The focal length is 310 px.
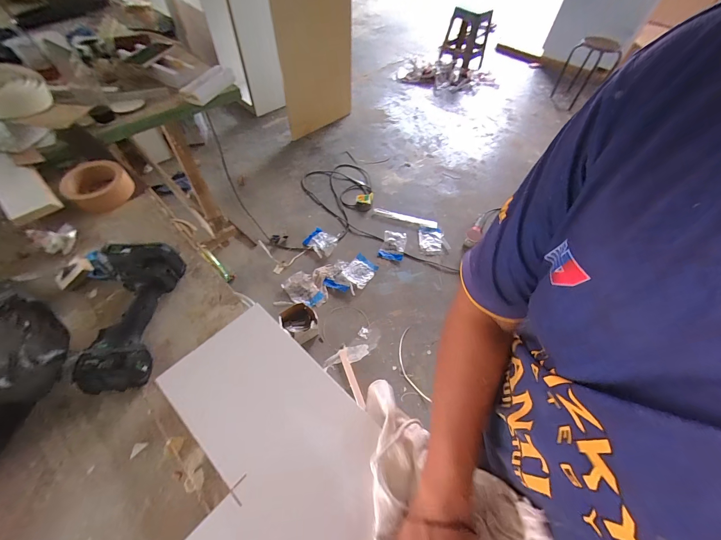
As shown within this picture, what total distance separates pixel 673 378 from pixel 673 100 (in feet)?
0.51

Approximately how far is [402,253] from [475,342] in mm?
1341

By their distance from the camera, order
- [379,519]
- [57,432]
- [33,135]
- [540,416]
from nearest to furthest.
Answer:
[540,416] → [379,519] → [57,432] → [33,135]

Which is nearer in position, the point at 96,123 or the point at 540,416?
the point at 540,416

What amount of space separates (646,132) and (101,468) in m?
0.68

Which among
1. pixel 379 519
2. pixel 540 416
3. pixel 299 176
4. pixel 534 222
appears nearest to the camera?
pixel 534 222

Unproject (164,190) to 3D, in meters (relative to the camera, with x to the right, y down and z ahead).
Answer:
(-1.157, -0.469, 1.812)

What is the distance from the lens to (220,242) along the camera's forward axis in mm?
1631

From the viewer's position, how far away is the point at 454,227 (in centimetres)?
183.2

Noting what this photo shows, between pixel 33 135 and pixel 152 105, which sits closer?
pixel 33 135

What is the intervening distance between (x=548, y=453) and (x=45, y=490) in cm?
60.7

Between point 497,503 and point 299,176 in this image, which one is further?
point 299,176

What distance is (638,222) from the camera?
0.17 m

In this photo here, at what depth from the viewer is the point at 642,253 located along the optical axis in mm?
170

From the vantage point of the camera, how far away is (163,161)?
1846 millimetres

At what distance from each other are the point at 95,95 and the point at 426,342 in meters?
1.42

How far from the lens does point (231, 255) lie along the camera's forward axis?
1.62m

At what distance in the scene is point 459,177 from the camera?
2114mm

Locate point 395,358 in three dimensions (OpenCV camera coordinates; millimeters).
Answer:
(154, 386, 1337)

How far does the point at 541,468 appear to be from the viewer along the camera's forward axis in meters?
0.28

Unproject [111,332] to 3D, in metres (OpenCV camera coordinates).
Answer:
(-0.381, 0.095, 0.469)

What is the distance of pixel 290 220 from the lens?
1772 millimetres

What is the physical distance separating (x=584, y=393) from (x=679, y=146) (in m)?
0.16
